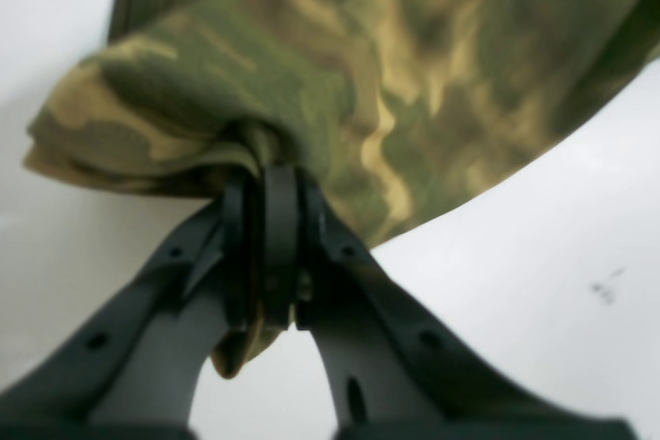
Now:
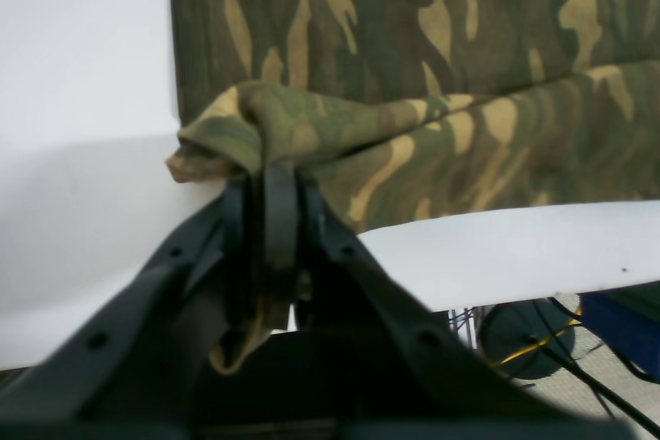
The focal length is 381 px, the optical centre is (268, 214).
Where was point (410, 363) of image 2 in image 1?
on the gripper
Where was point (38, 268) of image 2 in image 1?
out of view
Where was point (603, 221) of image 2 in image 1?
hidden
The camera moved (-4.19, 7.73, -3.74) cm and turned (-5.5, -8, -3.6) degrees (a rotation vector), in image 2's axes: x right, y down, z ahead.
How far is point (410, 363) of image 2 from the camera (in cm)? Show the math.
Match in image 1: it moves with the camera, so can't triangulate
Depth ≈ 5.8 cm
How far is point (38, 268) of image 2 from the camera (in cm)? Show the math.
Match in image 1: out of view, so can't triangulate
Depth ≈ 23.8 cm
